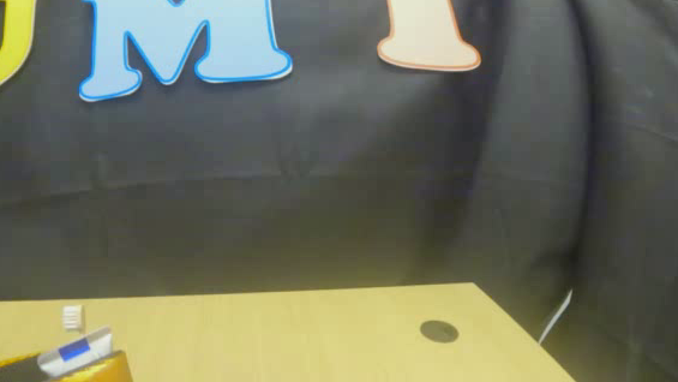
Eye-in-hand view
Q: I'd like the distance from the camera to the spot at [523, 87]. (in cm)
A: 64.2 cm
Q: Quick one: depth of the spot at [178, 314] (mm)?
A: 520 mm
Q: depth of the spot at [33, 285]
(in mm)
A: 553 mm
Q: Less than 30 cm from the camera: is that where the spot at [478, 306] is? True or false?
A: false
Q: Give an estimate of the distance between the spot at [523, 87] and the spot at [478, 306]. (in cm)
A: 45.7 cm
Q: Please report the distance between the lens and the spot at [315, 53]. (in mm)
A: 602 mm
